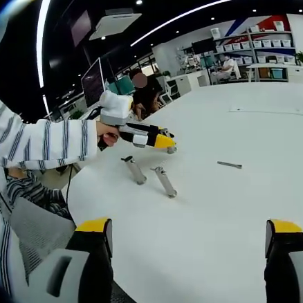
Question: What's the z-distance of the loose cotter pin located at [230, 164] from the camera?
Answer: 24.7 centimetres

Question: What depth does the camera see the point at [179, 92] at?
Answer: 342.5 centimetres

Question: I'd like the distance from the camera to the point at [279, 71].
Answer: 258.9 centimetres

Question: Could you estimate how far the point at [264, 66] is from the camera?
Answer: 183.0 centimetres

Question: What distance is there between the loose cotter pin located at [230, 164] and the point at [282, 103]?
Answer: 41.3 centimetres

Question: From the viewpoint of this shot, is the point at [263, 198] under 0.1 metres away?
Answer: no

